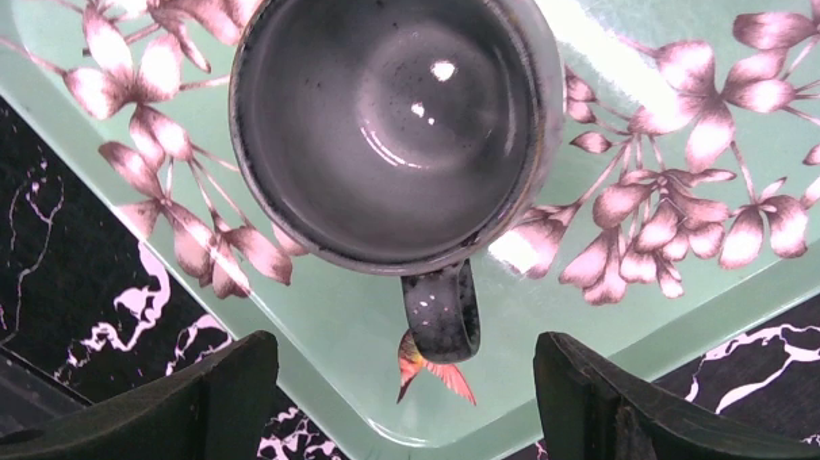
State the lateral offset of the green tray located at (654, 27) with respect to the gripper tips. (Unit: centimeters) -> 9.0cm to the right.
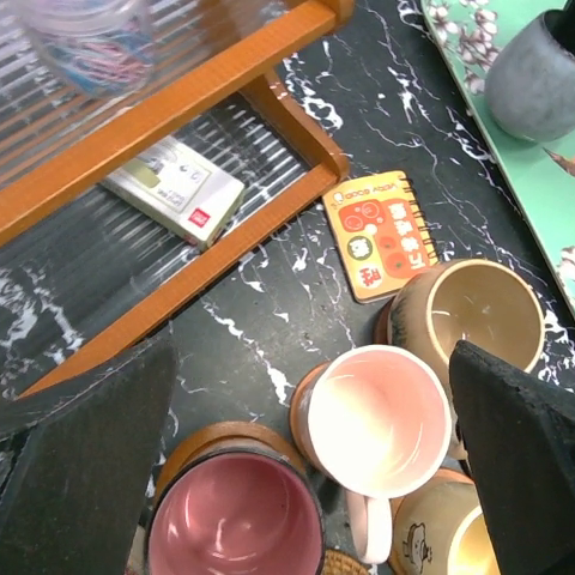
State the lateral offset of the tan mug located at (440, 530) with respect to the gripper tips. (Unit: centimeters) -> 7.6cm to the right.
